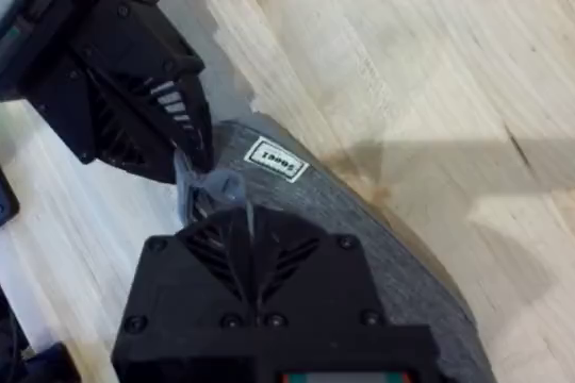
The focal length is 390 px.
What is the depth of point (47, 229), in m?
0.365
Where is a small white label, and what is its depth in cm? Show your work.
Pixel: (267, 154)
Edges: (251, 147), (303, 173)
Size in pixels = √((303 - 251)² + (173 - 147)²) = 58 px
Physical size ≈ 3.6 cm
Depth = focal length · physical size / size in pixels = 390 · 3.6 / 58 = 24.2 cm
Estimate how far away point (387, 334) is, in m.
0.109
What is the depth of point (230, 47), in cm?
29.2
